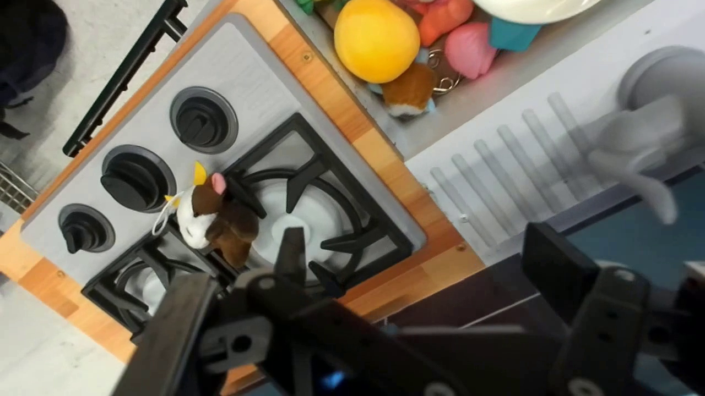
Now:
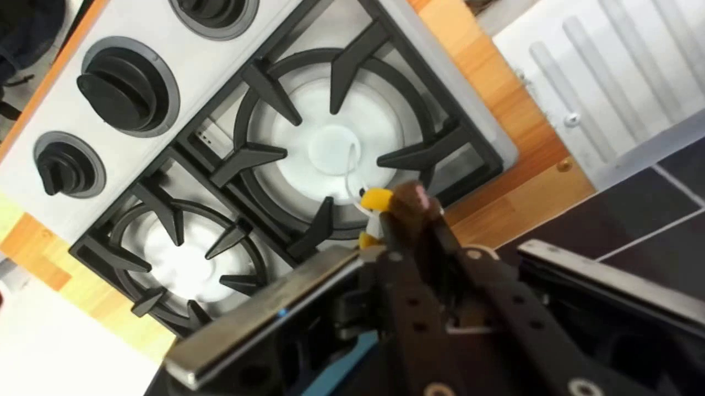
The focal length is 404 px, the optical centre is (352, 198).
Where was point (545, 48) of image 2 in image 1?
[441, 172]
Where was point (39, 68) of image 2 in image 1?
[39, 90]
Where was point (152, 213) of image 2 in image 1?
[150, 269]
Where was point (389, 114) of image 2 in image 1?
[331, 213]
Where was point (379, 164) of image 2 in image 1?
[321, 247]
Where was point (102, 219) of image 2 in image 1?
[110, 269]
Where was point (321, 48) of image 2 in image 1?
[281, 167]
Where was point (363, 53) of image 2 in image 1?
[310, 176]
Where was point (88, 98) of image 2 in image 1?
[107, 189]
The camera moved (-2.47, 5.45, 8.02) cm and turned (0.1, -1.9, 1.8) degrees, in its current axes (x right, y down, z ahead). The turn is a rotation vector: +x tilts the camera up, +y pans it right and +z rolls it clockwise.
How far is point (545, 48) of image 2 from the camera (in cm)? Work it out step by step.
Same point in image 1: (441, 172)
Lens distortion: small
With the camera's turn undone = (441, 172) rotated by (-0.1, 1.9, -1.8) degrees = (454, 169)
Shift in y = 169 - 48 = 121 px
Pixels from centre = 169 - 198 = -29 px
Depth = (focal length * move down - pixels from centre * move ahead) / shift = (404 * 5.45 - (-29) * 8.02) / 121 = (2201.8 - (-232.58)) / 121 = 2434.38 / 121 = 20.1 cm
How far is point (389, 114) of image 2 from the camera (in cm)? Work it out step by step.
Same point in image 1: (331, 213)
Lens distortion: small
With the camera's turn undone = (331, 213) rotated by (-0.1, 1.9, -1.8) degrees = (345, 214)
Shift in y = 214 - 114 = 100 px
Pixels from centre = 214 - 198 = 16 px
Depth = (focal length * move down - pixels from centre * move ahead) / shift = (404 * 5.45 - 16 * 8.02) / 100 = (2201.8 - 128.32) / 100 = 2073.48 / 100 = 20.7 cm
